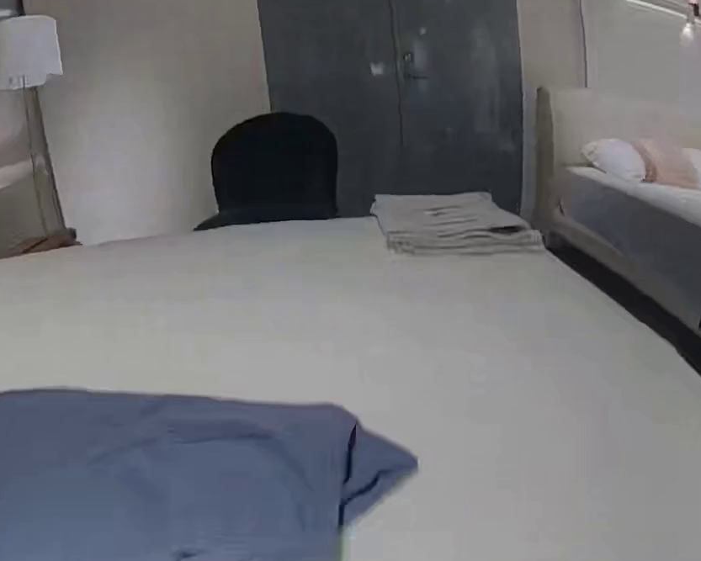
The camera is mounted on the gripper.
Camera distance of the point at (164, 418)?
Looks like 39.3 centimeters.
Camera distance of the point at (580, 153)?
Looks like 249.1 centimeters.
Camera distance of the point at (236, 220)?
Looks like 163.8 centimeters.
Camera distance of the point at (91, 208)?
Looks like 251.5 centimeters.
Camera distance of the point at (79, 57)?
Looks like 226.3 centimeters.
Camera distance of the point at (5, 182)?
Looks like 199.3 centimeters.
